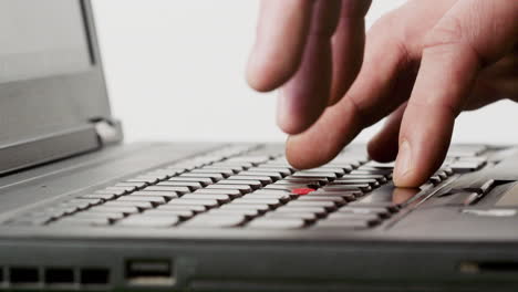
As the crow flies, the laptop keyboard at pixel [249, 193] to the keyboard key at pixel [215, 220] is seven centimetres.
Seen from the camera, the laptop side port at pixel [149, 272] lies at a depth of forty-one centimetres.
The depth of the keyboard key at pixel [215, 220] is forty-two centimetres.
From where the picture was taken, the laptop keyboard is about forty-nine centimetres away.
